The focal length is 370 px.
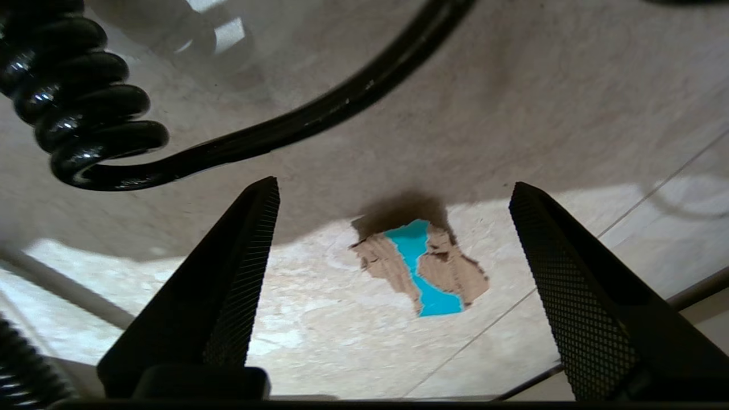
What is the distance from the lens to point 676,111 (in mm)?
157

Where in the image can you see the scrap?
[421, 267]

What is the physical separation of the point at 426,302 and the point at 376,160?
14.1 cm

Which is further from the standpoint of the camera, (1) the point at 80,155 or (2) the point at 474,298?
(2) the point at 474,298

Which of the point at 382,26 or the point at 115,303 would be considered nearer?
the point at 382,26

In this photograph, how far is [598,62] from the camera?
138 mm

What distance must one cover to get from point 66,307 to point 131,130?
0.759ft

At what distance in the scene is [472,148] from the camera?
16.6 centimetres

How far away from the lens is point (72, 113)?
7.8cm

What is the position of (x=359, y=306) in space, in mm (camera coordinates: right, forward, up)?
(-3, 283, -74)

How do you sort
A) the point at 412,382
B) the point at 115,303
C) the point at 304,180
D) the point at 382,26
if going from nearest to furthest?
the point at 382,26 → the point at 304,180 → the point at 115,303 → the point at 412,382

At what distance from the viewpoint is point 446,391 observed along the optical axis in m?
0.498

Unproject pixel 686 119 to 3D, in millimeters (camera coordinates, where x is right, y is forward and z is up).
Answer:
(142, 161, 39)

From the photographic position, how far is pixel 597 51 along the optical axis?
0.134 m

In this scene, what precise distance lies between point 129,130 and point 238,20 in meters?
0.057

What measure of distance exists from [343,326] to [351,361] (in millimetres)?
93

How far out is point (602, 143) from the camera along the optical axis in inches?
6.64

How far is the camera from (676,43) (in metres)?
0.134
